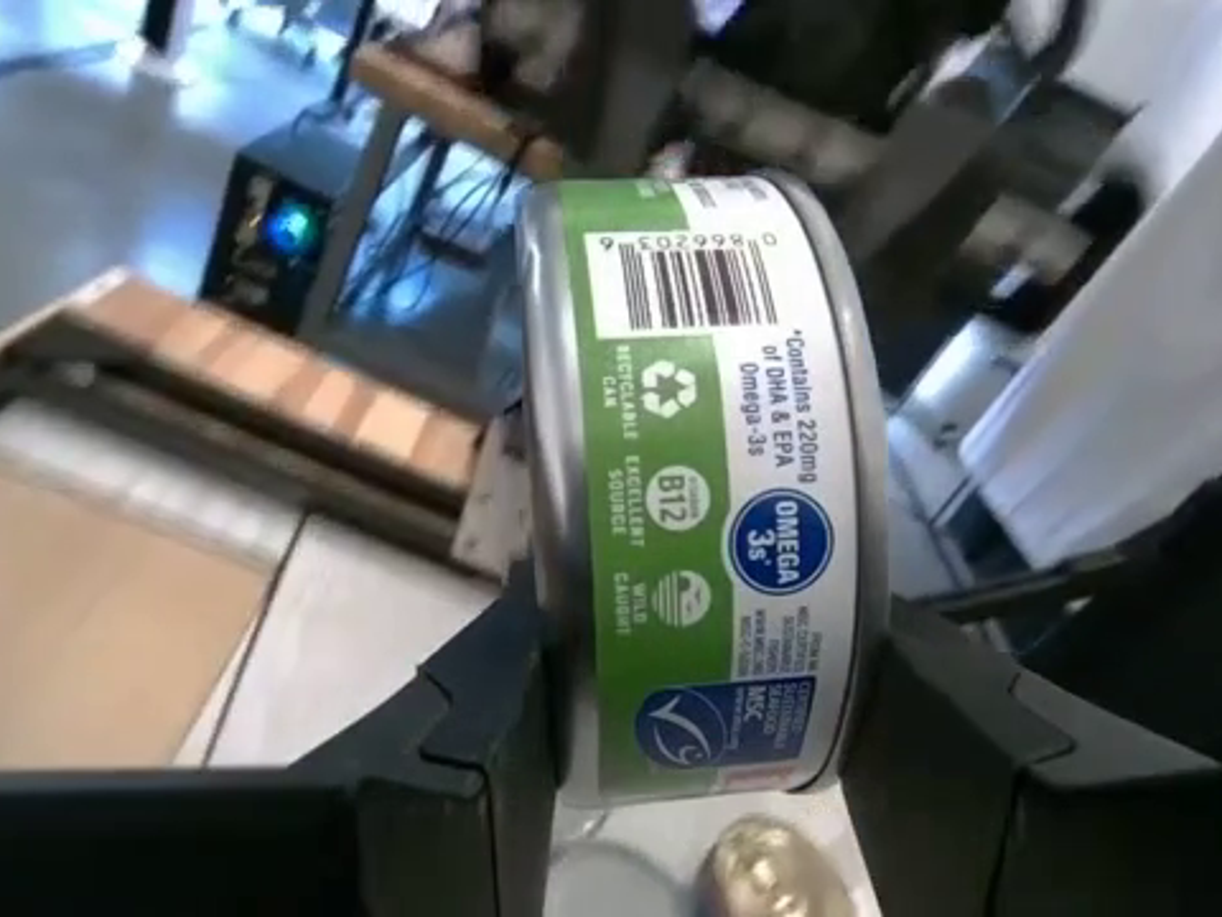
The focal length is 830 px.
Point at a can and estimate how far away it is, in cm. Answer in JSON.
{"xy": [701, 390], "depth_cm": 7.9}
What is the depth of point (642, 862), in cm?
40.7
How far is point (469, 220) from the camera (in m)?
2.86
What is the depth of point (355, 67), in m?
1.60
